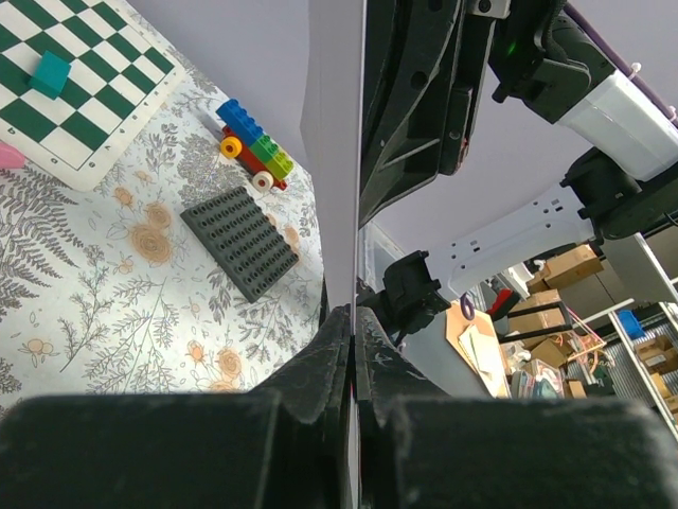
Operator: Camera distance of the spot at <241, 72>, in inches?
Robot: 29.4 inches.
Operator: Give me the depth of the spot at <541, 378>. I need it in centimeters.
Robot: 300.7 centimeters.
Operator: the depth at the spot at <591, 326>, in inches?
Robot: 163.9 inches.
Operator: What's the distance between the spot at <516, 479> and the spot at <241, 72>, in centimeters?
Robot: 80.1 centimeters.
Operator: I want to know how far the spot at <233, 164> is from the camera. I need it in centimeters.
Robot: 65.1 centimeters.
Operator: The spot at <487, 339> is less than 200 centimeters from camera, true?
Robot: Yes.
